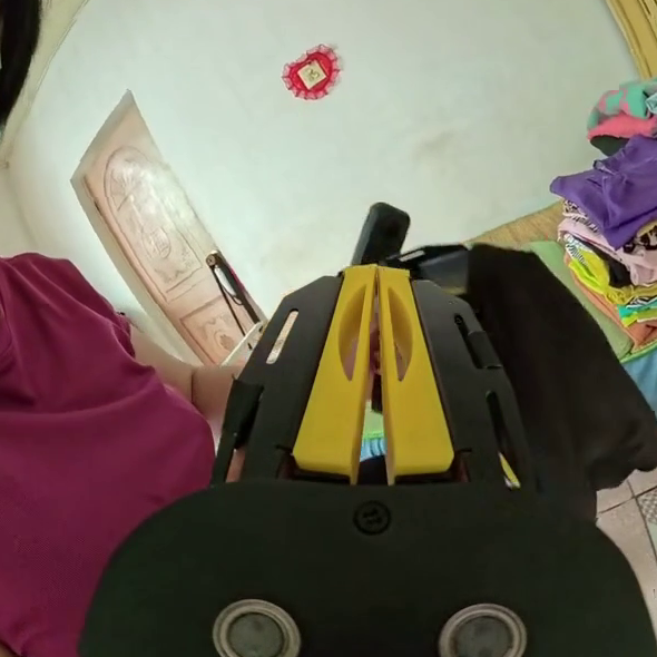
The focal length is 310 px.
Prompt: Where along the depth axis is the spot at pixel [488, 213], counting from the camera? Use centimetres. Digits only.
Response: 131.6

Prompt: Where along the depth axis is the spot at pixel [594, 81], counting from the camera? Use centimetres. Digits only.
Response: 78.7

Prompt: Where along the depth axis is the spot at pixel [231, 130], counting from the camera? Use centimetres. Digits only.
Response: 146.6

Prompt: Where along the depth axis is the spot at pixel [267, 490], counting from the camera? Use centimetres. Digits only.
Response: 5.5

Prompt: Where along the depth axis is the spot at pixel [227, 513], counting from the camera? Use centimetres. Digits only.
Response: 5.2

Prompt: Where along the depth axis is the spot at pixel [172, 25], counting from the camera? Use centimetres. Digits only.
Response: 117.8

